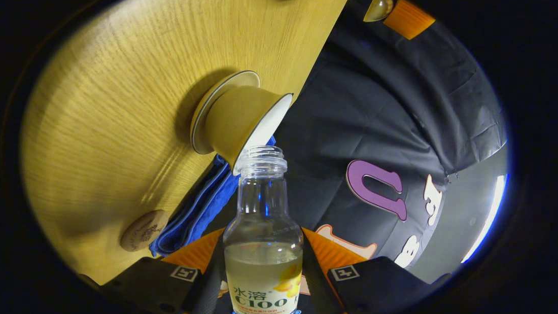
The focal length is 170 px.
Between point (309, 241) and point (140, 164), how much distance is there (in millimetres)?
141

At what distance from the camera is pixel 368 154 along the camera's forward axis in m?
0.60

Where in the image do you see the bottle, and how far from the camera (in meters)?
[263,255], 0.084 meters

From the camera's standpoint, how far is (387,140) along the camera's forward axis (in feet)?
2.00

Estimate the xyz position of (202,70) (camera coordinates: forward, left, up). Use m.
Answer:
(0.087, 0.051, 0.068)

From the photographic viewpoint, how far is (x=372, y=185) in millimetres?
510

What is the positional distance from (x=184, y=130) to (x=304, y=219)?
0.47m

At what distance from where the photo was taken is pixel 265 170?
10.8cm

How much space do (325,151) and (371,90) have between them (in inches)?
14.61

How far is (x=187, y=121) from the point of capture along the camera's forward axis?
11.3cm

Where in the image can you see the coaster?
[143, 230]

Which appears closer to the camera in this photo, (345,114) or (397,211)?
(397,211)

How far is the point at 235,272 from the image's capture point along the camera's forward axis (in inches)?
3.16

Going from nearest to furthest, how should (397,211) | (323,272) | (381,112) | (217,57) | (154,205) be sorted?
(323,272), (217,57), (154,205), (397,211), (381,112)

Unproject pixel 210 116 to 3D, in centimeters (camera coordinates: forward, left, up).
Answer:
(10.7, 5.0, 3.4)

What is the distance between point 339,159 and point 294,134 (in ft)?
0.67

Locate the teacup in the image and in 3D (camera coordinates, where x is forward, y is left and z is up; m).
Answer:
[237,125], at (0.099, 0.026, 0.023)

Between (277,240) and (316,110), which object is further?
(316,110)

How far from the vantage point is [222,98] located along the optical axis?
107mm

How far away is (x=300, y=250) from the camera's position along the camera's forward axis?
0.314 feet
